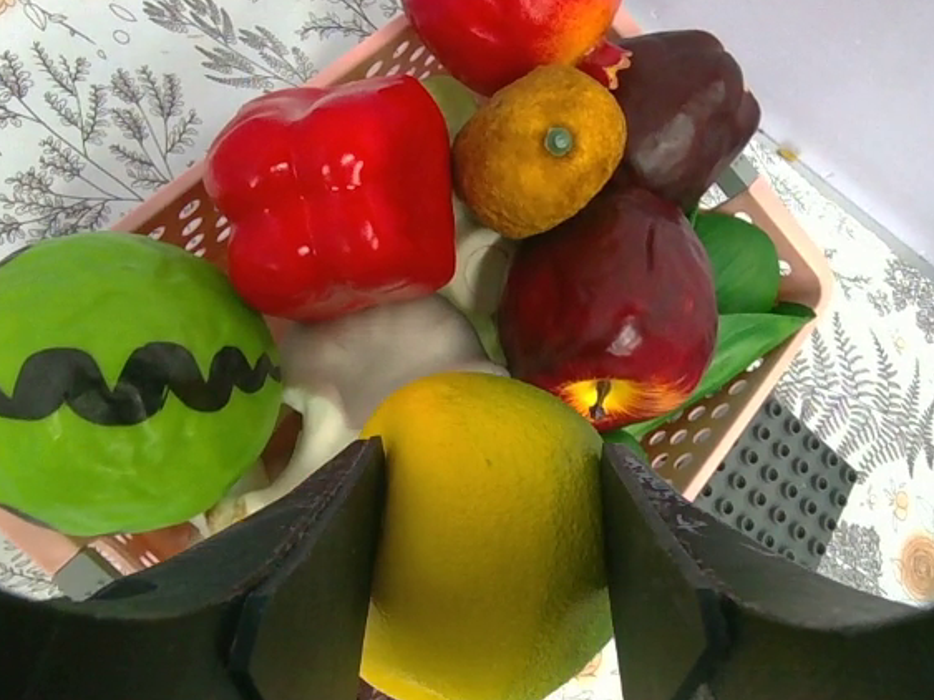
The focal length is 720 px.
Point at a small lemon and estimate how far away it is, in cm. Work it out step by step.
Pixel: (538, 130)
Edge pixels: (466, 201), (613, 98)
Size in pixels = √((613 − 466)² + (201 − 98)²) = 179 px
Physical size ≈ 5.2 cm
Depth = focal length × physical size ÷ size in pixels = 720 × 5.2 ÷ 179 = 20.9 cm
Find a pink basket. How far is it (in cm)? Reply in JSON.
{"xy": [763, 388], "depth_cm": 29.9}
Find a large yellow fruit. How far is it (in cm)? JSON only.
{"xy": [490, 531], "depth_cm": 12.5}
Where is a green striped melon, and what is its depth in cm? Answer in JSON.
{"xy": [100, 380], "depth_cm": 15.6}
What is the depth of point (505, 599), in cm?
12.3
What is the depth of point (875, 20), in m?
0.35
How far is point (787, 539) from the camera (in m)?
0.39
